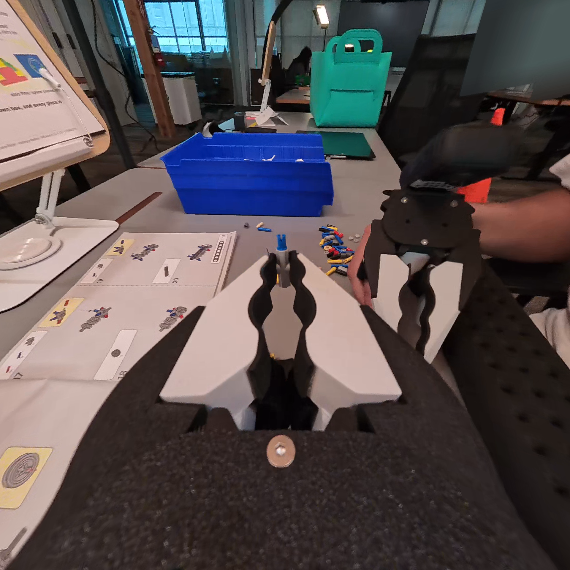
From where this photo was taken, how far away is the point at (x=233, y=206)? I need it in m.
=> Approx. 0.452 meters
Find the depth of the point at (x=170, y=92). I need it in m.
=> Approx. 4.209 meters
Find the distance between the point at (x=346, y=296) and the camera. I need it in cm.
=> Approx. 10.1 centimeters
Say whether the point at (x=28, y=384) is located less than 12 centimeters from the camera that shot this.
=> No
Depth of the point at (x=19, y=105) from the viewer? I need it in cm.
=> Approx. 28.2 centimeters
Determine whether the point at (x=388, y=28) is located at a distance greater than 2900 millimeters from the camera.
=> Yes
